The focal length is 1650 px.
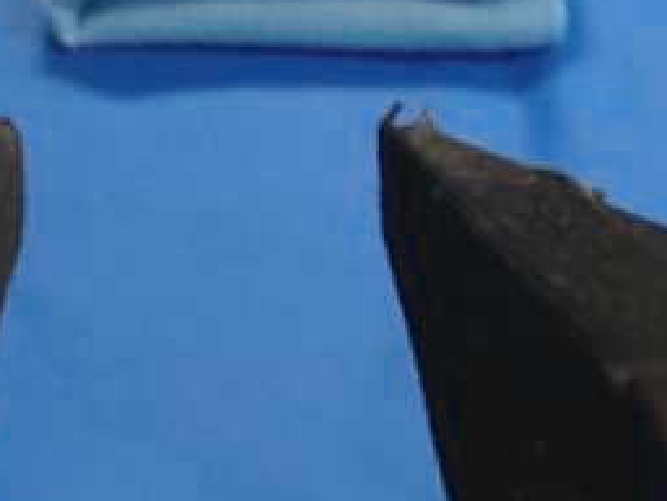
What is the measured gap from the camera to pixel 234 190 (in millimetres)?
394

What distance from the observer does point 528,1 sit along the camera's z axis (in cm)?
44.0

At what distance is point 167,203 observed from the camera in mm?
390

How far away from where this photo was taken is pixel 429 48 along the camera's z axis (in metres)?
0.430

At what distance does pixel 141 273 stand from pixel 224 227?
2.4 cm

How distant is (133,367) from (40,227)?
0.151 feet

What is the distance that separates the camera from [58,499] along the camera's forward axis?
33.6cm

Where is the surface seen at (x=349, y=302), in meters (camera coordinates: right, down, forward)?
(0.003, 0.012, 0.375)

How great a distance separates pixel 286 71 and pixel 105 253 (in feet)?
0.251

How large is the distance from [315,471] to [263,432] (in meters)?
0.014

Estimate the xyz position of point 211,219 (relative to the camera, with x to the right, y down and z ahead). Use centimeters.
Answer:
(-2.9, -0.7, 38.8)

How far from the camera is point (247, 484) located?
1.121 ft

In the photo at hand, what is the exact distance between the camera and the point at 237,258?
0.380 m

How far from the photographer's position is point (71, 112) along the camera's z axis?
0.407 m

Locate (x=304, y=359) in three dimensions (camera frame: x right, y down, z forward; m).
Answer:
(-0.006, 0.024, 0.364)

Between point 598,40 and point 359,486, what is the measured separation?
0.154m

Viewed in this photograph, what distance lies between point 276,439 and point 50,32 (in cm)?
13.7

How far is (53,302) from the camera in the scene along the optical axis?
0.368 m
